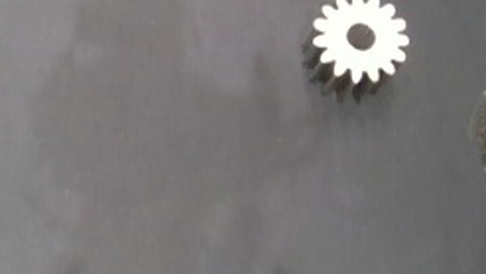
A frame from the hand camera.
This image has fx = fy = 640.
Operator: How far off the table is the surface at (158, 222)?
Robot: Approximately 0 millimetres
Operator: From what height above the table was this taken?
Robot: Approximately 341 millimetres
